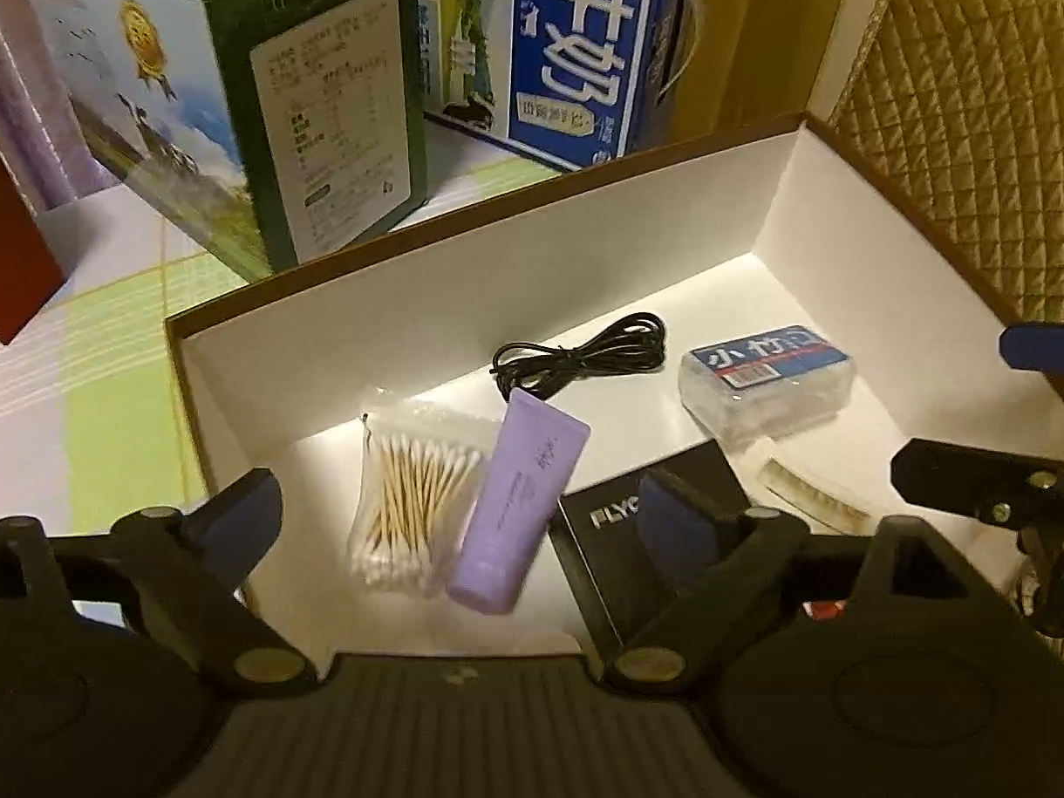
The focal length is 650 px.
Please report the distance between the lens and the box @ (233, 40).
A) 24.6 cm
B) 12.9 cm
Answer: A
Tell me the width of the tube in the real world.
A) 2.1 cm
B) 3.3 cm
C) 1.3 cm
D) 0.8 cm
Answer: B
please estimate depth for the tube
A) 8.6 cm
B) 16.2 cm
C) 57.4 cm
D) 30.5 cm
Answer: D
